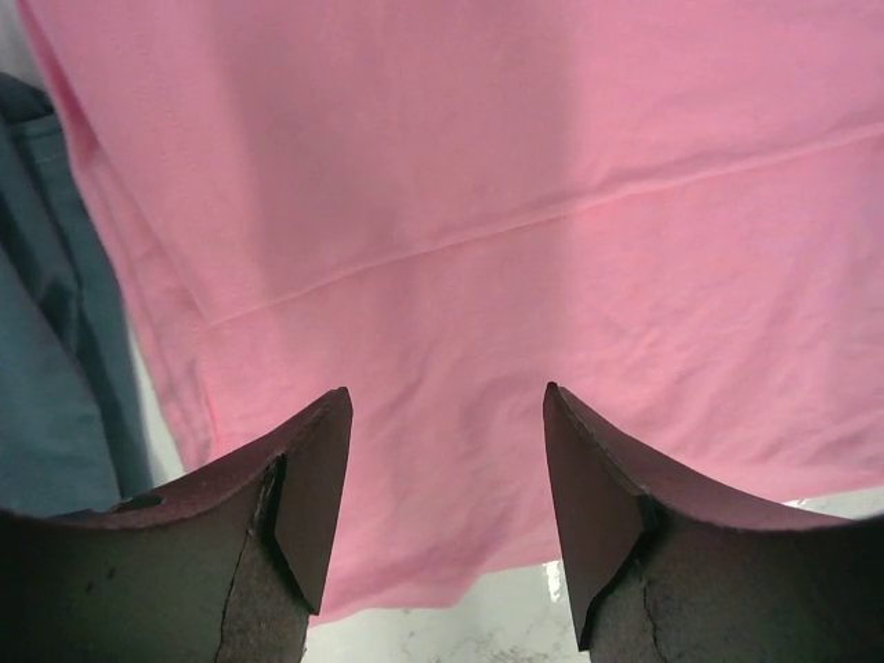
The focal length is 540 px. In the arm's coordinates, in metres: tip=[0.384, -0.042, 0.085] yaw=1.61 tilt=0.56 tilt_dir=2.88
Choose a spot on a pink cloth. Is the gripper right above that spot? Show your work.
Pink cloth: at (437, 207)
Going straight down, the gripper lands at: (412, 318)
Error right in the picture ≈ 0.010 m
Error up in the picture ≈ 0.044 m
Picture right, in the arm's axes = (cos(yaw), sin(yaw)) = (cos(1.61), sin(1.61)) = (-0.039, 0.999)
Picture up, in the arm's axes = (-sin(yaw), cos(yaw)) = (-0.999, -0.039)
Move = error right × picture right + error up × picture up = 0.010 × (-0.039, 0.999) + 0.044 × (-0.999, -0.039) = (-0.044, 0.008) m
Target = tip + move = (0.384, -0.042) + (-0.044, 0.008) = (0.340, -0.034) m
Distance to move = √((-0.044)² + 0.008²) = 0.045 m
Lined up (within 0.02 m)? 0.045 ≥ 0.02, so no
